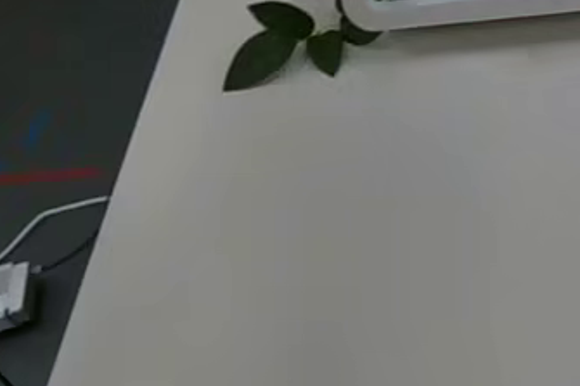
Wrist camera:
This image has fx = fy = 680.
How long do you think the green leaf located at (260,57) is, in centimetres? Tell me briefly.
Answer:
Around 6.7 centimetres, longest side.
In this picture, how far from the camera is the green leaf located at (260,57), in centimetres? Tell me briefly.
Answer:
About 57.2 centimetres from the camera.
